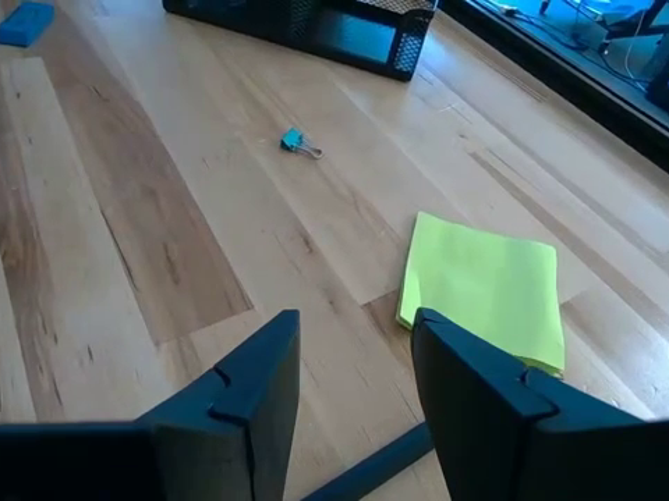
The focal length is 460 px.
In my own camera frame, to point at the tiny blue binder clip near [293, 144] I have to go up.
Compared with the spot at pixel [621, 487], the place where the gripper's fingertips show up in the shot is higher.
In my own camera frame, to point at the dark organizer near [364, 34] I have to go up.
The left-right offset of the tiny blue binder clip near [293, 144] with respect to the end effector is 2.7 centimeters left.
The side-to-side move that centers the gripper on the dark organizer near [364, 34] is 2.5 centimeters right.
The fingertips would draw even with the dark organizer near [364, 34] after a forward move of 32.1 centimeters.
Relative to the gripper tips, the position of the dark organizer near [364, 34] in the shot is higher.
